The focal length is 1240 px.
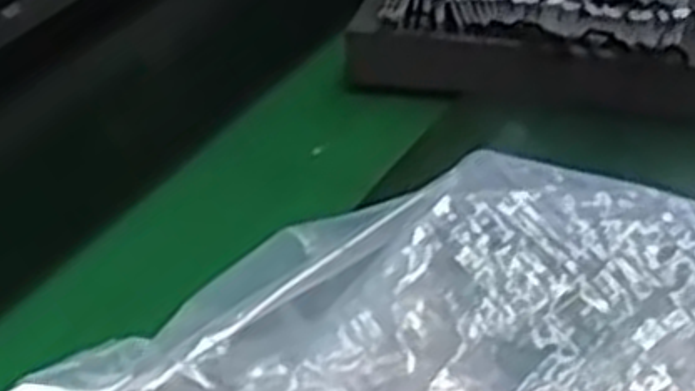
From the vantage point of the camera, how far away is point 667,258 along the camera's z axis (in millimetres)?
327

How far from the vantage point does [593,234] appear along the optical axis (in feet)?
1.092

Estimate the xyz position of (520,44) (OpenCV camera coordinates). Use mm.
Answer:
(103, -90, 740)

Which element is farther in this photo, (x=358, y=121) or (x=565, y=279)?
(x=358, y=121)

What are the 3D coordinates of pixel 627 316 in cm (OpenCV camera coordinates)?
(7.1, 3.1, 31.5)

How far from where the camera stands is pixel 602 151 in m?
0.751

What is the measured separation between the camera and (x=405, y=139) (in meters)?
0.772

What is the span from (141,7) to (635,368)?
83.4cm

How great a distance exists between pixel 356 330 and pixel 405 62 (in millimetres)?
459

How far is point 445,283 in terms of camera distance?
32.6cm

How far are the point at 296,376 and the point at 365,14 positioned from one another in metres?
0.469

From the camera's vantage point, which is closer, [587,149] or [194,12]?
[587,149]

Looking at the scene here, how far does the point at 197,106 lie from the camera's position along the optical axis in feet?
3.637

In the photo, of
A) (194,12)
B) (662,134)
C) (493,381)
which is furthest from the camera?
(194,12)

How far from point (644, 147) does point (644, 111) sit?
0.024 meters

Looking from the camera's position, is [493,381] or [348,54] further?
[348,54]

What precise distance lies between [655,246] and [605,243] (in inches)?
0.52

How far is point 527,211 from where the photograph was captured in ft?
1.118

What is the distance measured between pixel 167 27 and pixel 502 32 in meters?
0.416

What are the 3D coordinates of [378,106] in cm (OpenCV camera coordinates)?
(2.0, -5.6, 78.7)

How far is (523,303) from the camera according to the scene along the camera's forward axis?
0.322 m

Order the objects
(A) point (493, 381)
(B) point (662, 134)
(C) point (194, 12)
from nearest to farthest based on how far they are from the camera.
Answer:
(A) point (493, 381) → (B) point (662, 134) → (C) point (194, 12)

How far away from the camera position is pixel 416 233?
338mm
